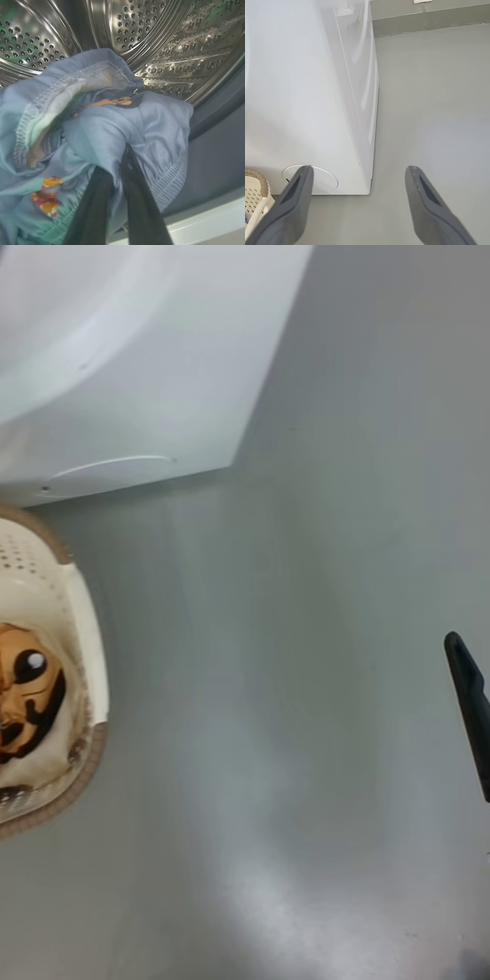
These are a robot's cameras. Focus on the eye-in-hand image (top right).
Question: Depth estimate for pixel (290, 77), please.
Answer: 26.9 centimeters

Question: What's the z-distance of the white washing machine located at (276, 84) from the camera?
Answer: 27.7 centimeters

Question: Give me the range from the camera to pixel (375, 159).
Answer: 54.5 centimeters

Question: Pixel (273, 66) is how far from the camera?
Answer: 25.9 centimeters

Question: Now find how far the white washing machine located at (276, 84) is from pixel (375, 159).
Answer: 32.6 centimeters

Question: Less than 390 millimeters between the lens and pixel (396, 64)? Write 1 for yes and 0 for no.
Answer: 0

